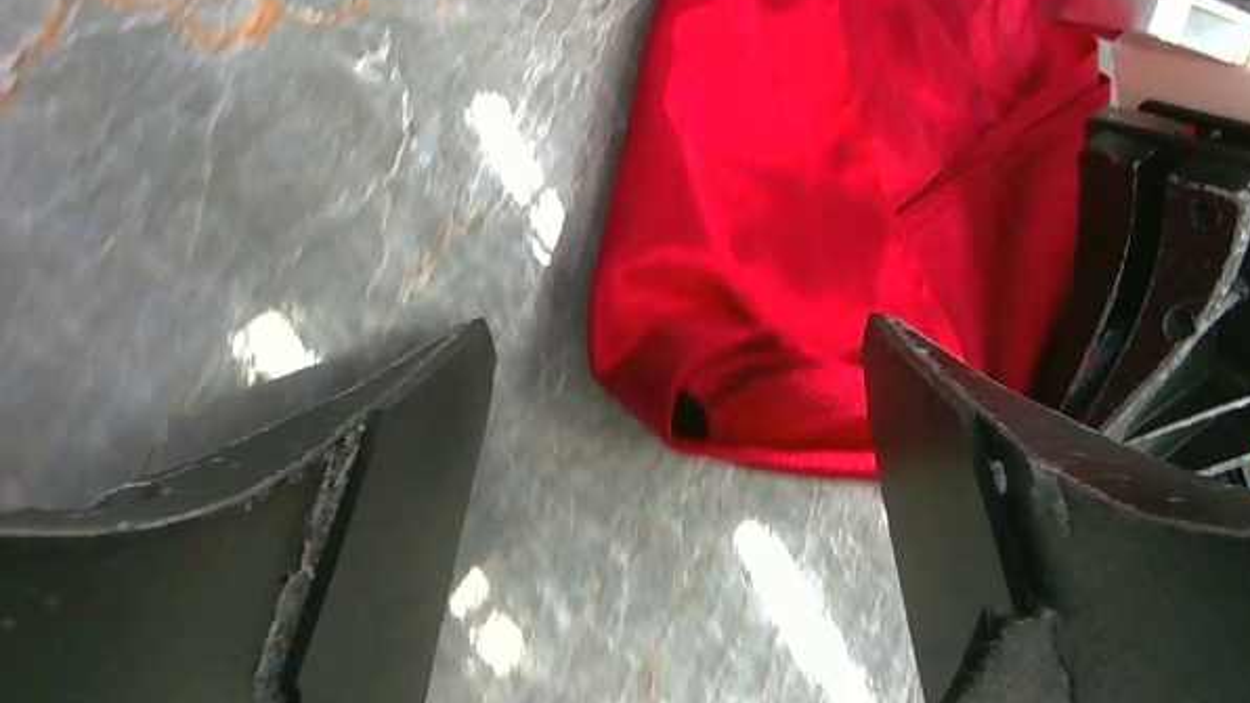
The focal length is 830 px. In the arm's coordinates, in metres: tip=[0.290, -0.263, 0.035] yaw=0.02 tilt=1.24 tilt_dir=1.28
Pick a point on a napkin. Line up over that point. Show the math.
Napkin: at (839, 133)
Where the gripper would land: (594, 352)
Offset right in the picture ≈ 0.077 m
Offset up in the picture ≈ 0.065 m
Picture right, in the arm's axes = (cos(yaw), sin(yaw)) = (cos(0.02), sin(0.02)) = (1.000, 0.020)
Picture up, in the arm's axes = (-sin(yaw), cos(yaw)) = (-0.020, 1.000)
Move = offset right * picture right + offset up * picture up = 0.077 * (1.000, 0.020) + 0.065 * (-0.020, 1.000) = (0.076, 0.067) m
Target = tip + move = (0.290, -0.263) + (0.076, 0.067) = (0.366, -0.196) m
Distance to move = sqrt(0.076^2 + 0.067^2) = 0.101 m
Lined up before moving (within 0.02 m)? 0.101 >= 0.02, so no
